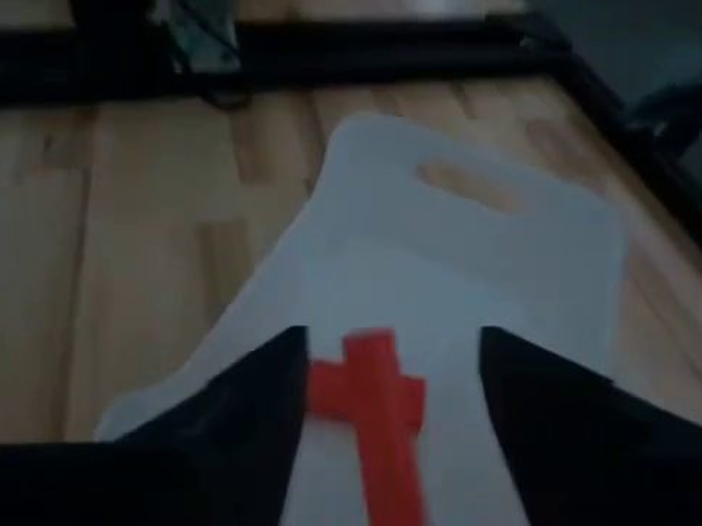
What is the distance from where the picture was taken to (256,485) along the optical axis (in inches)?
2.67

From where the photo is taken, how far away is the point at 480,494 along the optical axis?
0.20 m

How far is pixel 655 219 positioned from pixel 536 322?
0.14 meters

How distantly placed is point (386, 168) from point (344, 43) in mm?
216

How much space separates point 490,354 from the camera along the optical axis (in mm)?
99

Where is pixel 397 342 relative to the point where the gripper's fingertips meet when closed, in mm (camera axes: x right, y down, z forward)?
(13, 22, 135)

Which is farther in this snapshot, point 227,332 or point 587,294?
point 587,294

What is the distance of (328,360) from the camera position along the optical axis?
230mm

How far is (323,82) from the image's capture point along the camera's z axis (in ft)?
1.26

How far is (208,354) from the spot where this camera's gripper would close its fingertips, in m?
0.15

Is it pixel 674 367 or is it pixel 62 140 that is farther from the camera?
pixel 62 140

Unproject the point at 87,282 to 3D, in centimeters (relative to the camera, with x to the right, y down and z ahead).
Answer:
(-14.2, 1.1, 25.4)

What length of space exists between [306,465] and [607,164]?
0.31 m

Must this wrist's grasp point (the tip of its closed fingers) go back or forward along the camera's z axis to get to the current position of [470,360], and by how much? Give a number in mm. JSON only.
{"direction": "forward", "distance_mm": 133}

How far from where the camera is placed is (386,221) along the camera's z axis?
0.845ft

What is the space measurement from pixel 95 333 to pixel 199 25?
251 mm

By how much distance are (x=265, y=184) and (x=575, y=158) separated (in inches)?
9.23

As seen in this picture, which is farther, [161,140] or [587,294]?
[161,140]

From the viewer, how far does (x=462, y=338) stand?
0.25 metres

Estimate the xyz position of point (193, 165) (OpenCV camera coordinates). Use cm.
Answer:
(-10.5, -6.5, 31.5)

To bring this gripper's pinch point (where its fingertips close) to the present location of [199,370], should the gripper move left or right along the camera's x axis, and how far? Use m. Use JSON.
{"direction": "left", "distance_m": 0.084}

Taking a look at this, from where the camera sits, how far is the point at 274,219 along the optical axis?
0.29m

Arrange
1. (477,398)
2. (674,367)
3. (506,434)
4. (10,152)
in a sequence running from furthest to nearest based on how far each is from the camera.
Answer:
(10,152) > (674,367) > (477,398) > (506,434)

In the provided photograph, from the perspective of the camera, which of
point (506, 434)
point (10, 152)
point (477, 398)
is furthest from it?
point (10, 152)

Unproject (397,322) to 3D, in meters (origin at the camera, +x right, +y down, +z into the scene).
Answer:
(0.024, 0.031, 0.250)

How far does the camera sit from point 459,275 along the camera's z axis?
0.868ft

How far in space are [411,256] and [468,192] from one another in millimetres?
47
